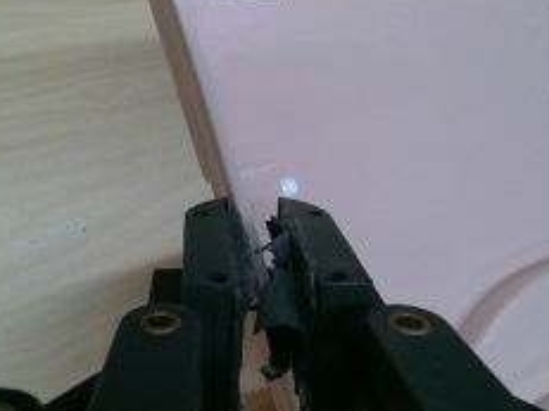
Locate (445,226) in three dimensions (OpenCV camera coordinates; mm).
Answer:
(62, 8, 200)

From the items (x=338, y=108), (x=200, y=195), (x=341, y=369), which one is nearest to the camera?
(x=341, y=369)

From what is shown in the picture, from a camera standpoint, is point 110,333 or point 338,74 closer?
point 338,74

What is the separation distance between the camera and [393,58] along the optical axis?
8.04 inches

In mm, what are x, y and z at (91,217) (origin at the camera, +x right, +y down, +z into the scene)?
(-85, 5, 232)

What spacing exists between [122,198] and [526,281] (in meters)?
0.175

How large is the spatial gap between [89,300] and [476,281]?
0.157 metres

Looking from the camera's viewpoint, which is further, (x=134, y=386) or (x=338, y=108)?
(x=338, y=108)

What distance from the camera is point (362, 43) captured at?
0.657ft

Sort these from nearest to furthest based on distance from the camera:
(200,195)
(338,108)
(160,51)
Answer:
(338,108) → (200,195) → (160,51)

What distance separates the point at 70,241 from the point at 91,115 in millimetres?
69

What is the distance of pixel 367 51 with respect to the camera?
7.89 inches

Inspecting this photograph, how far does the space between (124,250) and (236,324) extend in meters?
0.164

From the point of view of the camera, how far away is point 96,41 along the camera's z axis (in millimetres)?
272

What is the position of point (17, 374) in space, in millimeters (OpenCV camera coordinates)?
(-103, 68, 193)

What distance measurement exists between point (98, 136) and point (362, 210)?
0.139 metres

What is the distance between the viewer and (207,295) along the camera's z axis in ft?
0.261

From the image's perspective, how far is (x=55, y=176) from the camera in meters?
0.233

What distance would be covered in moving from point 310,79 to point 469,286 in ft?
0.317

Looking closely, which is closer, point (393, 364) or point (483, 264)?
point (393, 364)

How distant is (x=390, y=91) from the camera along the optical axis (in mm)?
199

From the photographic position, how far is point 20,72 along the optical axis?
0.247m

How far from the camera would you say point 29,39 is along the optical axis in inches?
10.09
